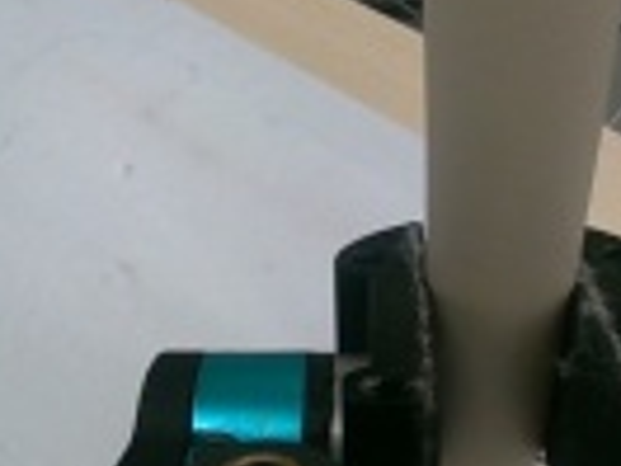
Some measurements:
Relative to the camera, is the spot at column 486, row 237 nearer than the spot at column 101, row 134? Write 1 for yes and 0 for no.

1

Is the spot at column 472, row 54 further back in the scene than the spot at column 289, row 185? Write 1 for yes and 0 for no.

0

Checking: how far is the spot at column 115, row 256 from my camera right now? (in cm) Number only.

40.0

